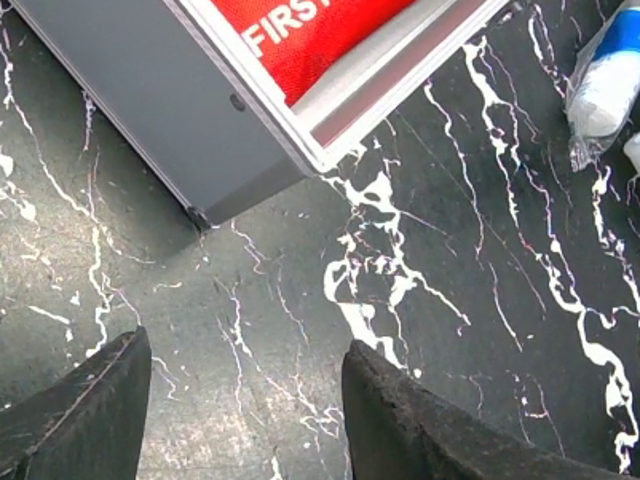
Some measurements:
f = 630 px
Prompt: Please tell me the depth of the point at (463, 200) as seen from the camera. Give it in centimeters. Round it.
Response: 36 cm

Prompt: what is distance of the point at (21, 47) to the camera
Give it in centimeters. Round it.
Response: 26 cm

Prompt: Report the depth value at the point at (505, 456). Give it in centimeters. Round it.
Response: 8 cm

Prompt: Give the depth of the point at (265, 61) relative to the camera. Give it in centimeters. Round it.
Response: 27 cm

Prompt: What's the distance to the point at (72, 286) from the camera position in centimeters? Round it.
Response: 26 cm

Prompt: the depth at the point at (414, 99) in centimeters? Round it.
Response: 35 cm

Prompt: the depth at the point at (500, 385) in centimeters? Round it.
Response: 35 cm

